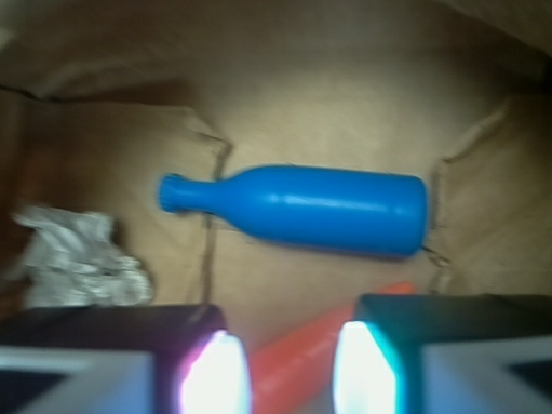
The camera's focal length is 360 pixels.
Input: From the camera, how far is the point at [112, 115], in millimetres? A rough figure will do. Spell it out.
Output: One hundred seventy-three millimetres
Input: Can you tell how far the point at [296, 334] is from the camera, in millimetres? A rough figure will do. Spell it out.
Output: One hundred fifty-two millimetres
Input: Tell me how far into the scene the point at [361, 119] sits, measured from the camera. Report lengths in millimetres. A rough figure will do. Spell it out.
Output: One hundred fifty-nine millimetres
